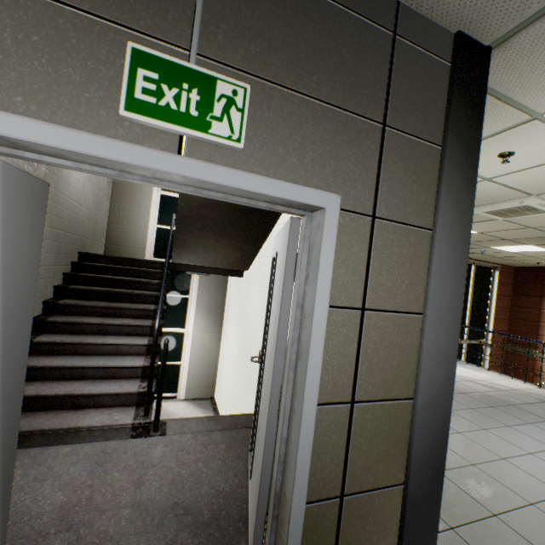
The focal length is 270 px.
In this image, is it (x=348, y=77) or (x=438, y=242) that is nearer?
(x=348, y=77)

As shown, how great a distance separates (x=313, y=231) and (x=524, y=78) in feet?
6.42

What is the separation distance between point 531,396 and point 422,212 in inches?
241

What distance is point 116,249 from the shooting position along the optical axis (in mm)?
6500

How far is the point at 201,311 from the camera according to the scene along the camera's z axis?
723 cm

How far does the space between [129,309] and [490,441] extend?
5.05 m

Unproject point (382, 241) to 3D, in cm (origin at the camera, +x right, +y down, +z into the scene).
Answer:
(60, -17, 149)

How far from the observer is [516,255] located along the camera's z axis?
8.97 m

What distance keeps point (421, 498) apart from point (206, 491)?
1.53 metres

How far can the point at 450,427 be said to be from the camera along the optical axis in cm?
363

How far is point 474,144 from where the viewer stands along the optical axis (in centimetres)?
168

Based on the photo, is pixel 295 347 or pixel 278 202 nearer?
pixel 278 202

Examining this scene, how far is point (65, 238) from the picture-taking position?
405 centimetres

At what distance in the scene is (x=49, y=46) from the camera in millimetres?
962

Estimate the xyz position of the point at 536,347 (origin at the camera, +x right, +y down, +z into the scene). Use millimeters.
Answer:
(10367, 2931, 10719)

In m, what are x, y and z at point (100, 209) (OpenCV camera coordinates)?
(-3.58, -1.32, 5.66)

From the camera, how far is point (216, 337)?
7391mm

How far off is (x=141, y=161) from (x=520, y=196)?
16.7 feet

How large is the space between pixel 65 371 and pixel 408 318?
3416 millimetres

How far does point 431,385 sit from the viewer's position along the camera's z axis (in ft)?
5.30

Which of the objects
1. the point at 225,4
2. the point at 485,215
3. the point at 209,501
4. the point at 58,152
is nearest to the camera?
the point at 58,152

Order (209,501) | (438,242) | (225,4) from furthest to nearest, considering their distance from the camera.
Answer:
(209,501) → (438,242) → (225,4)

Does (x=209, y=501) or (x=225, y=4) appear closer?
(x=225, y=4)
